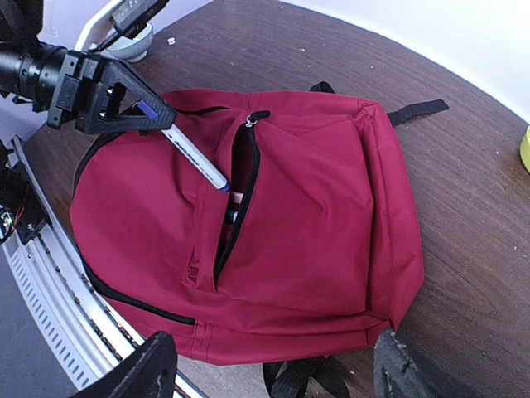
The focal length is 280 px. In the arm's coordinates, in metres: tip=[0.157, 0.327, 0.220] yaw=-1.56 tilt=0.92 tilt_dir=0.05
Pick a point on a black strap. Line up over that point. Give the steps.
Black strap: pixel (290, 385)
Spot straight below the gripper: (284, 342)
Offset right in the picture ≈ 0.006 m
Offset up in the picture ≈ -0.041 m
Picture right, in the arm's axes = (cos(yaw), sin(yaw)) = (cos(-1.56), sin(-1.56)) = (0.011, -1.000)
Picture up, in the arm's axes = (-sin(yaw), cos(yaw)) = (1.000, 0.011)
Move = offset right × picture right + offset up × picture up = 0.006 × (0.011, -1.000) + (-0.041) × (1.000, 0.011) = (-0.041, -0.006) m
Goal = tip + move = (0.157, 0.327) + (-0.041, -0.006) = (0.116, 0.321) m
Length of the move = √((-0.041)² + (-0.006)²) = 0.041 m
Lined up already (within 0.02 m)? 0.041 ≥ 0.02, so no
